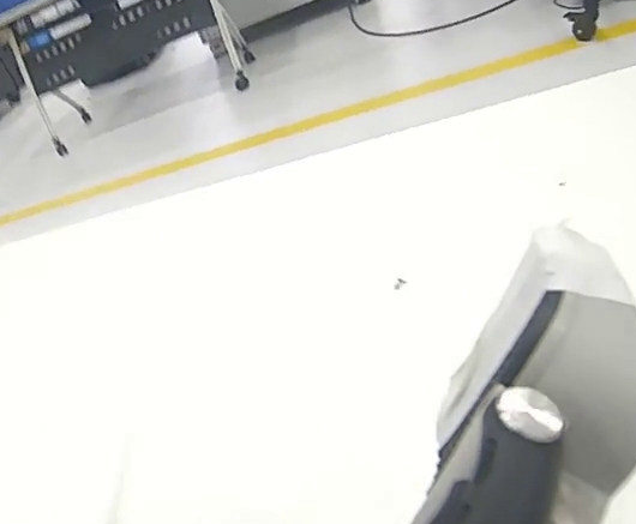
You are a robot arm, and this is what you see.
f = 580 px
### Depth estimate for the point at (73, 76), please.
I'd say 263.1 centimeters.

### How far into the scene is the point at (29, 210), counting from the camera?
Approximately 236.7 centimeters.

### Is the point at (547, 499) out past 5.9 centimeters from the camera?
Yes

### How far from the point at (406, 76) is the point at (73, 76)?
I'd say 156.7 centimeters.

